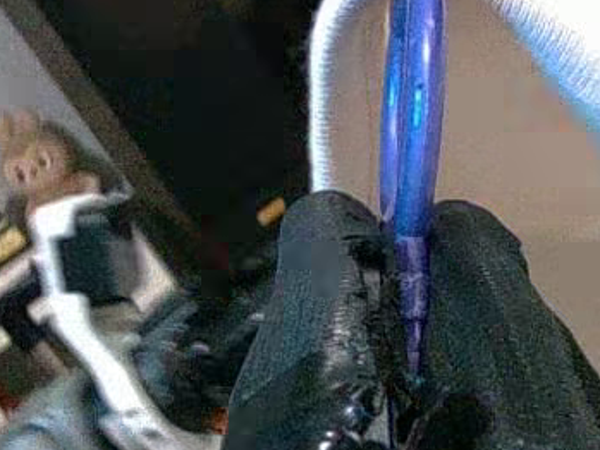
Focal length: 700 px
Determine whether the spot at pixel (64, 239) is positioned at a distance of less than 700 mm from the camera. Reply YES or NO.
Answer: YES
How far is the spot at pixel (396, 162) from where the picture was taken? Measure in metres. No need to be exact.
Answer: 0.09
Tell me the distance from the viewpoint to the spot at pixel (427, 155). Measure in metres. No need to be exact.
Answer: 0.08
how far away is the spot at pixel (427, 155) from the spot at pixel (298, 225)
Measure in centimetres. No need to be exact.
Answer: 2
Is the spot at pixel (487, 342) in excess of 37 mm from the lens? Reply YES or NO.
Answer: YES
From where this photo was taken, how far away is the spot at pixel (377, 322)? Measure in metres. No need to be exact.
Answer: 0.07
